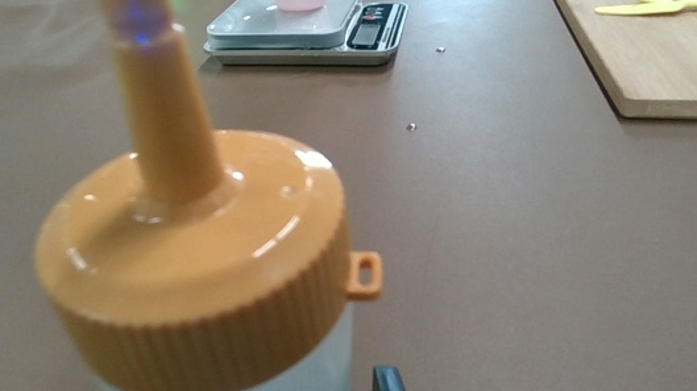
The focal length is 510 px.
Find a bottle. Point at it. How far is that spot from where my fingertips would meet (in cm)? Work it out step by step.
Where the fingertips would meet: at (278, 388), depth ≈ 16.4 cm
Bottle: at (200, 274), depth ≈ 7.0 cm
Forward = object depth - fingertip depth = 7.0 - 16.4 = -9.4 cm
Right of the fingertips ≈ -0.4 cm
Down from the fingertips ≈ -5.0 cm
Total distance = sqrt(forward^2 + right^2 + down^2) = sqrt((-9.4)^2 + (-0.4)^2 + (-5.0)^2) = 10.7 cm
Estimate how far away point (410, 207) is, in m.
0.33
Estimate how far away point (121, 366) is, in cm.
7.0
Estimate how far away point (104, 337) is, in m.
0.07
